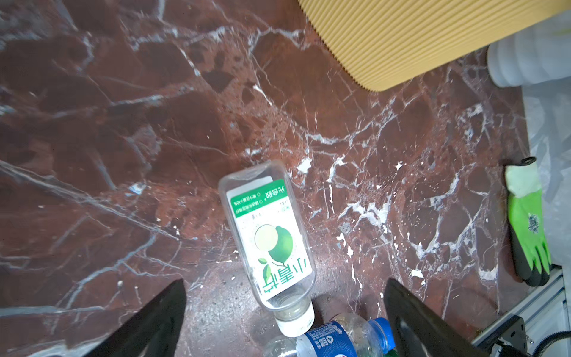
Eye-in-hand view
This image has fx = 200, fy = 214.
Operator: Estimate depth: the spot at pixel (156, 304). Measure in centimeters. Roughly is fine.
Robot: 8 cm.
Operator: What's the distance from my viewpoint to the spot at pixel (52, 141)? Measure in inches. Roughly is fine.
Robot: 6 in.
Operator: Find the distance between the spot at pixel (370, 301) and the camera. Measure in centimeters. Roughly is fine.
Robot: 28 cm.
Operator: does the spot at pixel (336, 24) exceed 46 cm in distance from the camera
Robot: No.
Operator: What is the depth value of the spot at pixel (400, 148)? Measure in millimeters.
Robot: 303 mm.
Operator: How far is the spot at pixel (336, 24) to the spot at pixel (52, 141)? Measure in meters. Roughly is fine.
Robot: 0.29 m.
